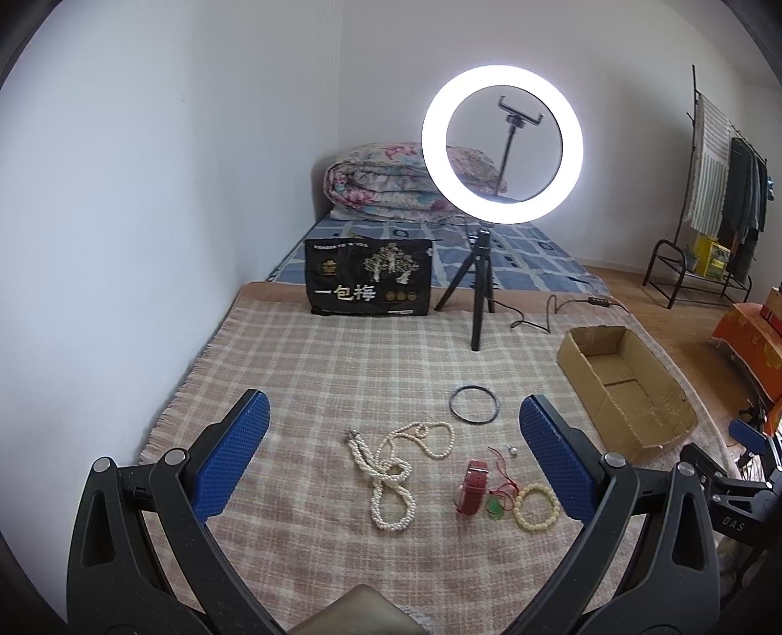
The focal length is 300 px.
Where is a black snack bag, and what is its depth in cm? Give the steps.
Location: (357, 274)
Opposite edges: (305, 275), (430, 275)
Size in the image = 430 - 305 = 125 px
Real size ≈ 23.3 cm
Distance = focal length * real size / size in the image = 300 * 23.3 / 125 = 55.9 cm
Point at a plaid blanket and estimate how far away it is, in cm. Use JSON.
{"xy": [297, 532], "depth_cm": 23.4}
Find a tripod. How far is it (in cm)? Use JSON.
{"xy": [479, 259], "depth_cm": 49.8}
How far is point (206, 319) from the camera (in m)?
0.486
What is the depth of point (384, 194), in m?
1.147
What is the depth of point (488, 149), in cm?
144.9
